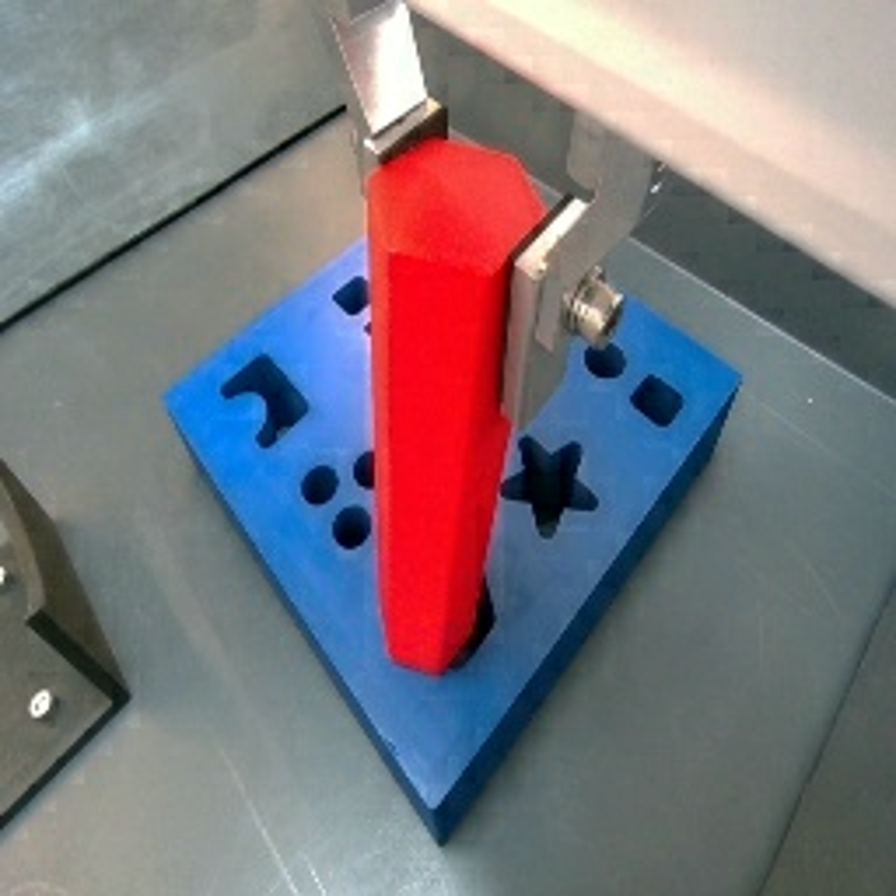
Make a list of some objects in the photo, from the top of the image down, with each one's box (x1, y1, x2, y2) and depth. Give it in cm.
- blue shape sorting board: [164, 242, 738, 840]; 34.6 cm
- black metal bracket: [0, 462, 130, 826]; 28.0 cm

